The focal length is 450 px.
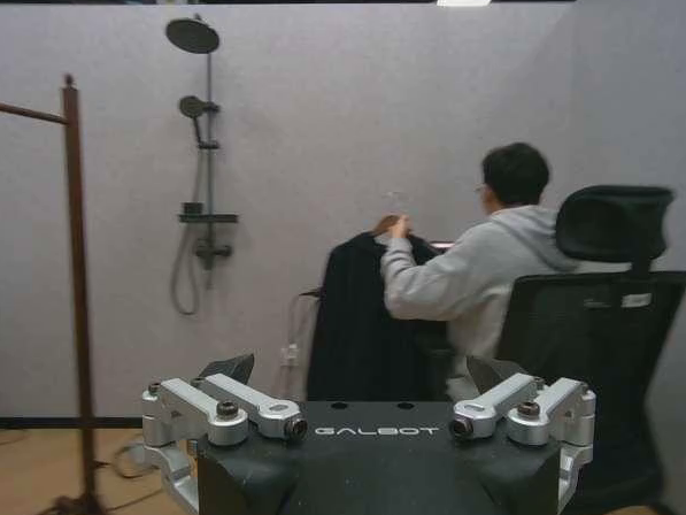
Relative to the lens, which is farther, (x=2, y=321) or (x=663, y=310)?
(x=2, y=321)

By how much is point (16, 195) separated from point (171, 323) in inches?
40.74

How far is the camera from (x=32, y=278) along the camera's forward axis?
7.618ft

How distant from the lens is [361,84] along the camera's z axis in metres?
2.269

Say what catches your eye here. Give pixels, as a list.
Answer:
- garment (356, 327)

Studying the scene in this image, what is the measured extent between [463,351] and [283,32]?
1.825 metres

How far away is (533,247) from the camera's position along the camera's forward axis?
1.175 meters

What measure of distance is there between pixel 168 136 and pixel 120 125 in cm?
25.3

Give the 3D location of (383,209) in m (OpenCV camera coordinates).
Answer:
(0.192, -0.228, 2.164)

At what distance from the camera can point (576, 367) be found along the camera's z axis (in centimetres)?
106.9

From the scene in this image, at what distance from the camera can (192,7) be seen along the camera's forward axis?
225.4 cm

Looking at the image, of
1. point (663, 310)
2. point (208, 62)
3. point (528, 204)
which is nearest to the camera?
point (663, 310)

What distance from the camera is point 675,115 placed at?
157.5 centimetres

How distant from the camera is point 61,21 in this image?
2.250 metres

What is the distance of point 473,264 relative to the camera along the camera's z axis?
3.893 ft

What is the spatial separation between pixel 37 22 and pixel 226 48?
0.967m

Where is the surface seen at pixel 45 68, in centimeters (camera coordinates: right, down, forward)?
(-151.0, -96.0, 226.3)

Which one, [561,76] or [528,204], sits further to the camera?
[561,76]
